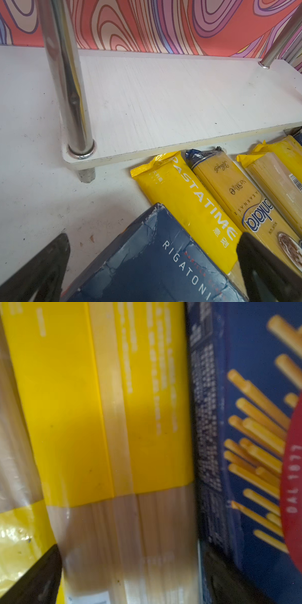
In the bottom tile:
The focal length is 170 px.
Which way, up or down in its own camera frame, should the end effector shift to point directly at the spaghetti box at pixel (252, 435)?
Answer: up
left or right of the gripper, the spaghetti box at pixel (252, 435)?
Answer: right
